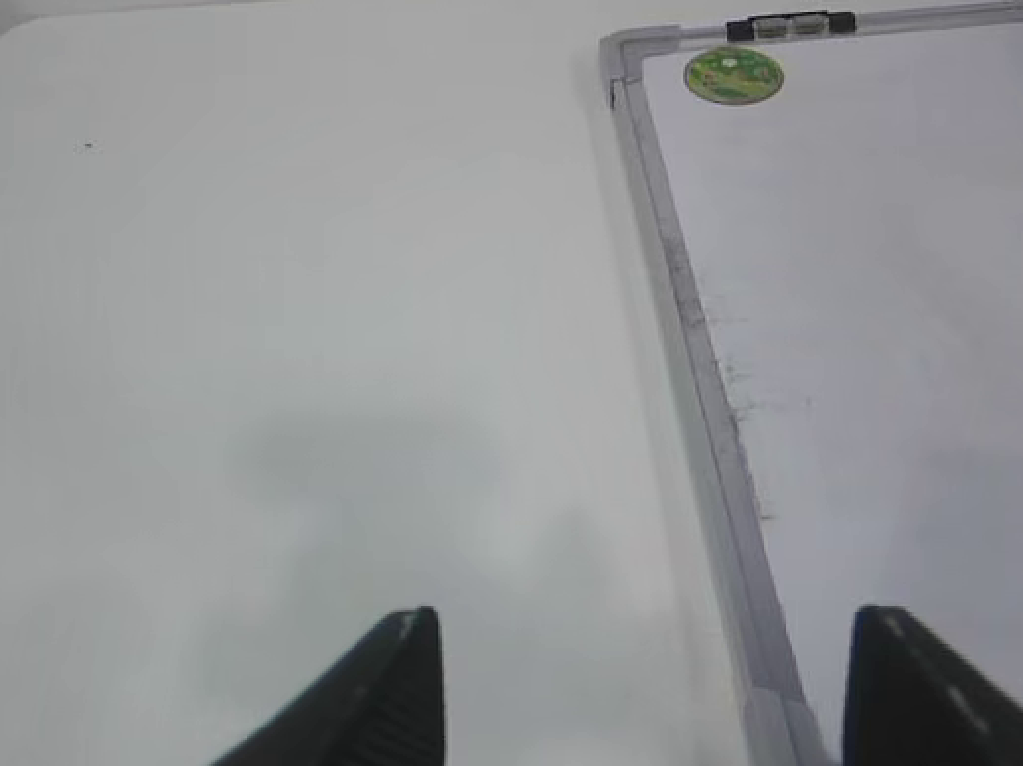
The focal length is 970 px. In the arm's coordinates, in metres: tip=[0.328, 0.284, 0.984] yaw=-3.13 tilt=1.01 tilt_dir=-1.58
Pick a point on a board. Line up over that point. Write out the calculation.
Board: at (943, 376)
Where the gripper would land: below the picture
Error right in the picture ≈ 0.133 m
Error up in the picture ≈ 0.211 m
Picture right, in the arm's axes = (cos(yaw), sin(yaw)) = (cos(-3.13), sin(-3.13)) = (-1.000, -0.012)
Picture up, in the arm's axes = (-sin(yaw), cos(yaw)) = (0.012, -1.000)
Move = error right × picture right + error up × picture up = 0.133 × (-1.000, -0.012) + 0.211 × (0.012, -1.000) = (-0.130, -0.213) m
New position = tip + move = (0.328, 0.284) + (-0.130, -0.213) = (0.198, 0.071) m
Distance to move = √((-0.130)² + (-0.213)²) = 0.250 m
Already lined up (within 0.02 m)? 0.250 ≥ 0.02, so no
